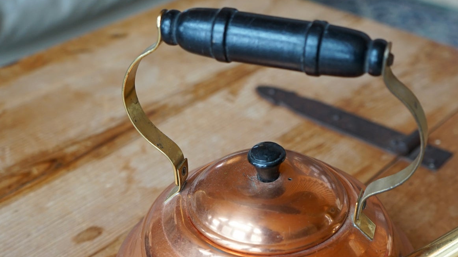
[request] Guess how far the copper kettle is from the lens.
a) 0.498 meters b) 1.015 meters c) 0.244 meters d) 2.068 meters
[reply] a
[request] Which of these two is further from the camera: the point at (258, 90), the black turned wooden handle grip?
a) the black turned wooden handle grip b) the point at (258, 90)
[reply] b
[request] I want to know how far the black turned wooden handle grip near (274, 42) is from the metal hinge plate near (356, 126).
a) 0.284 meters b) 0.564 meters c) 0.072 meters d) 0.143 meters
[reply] a
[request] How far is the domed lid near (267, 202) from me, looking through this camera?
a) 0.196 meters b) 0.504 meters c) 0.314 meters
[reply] b
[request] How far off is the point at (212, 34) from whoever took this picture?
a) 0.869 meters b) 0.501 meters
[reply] b
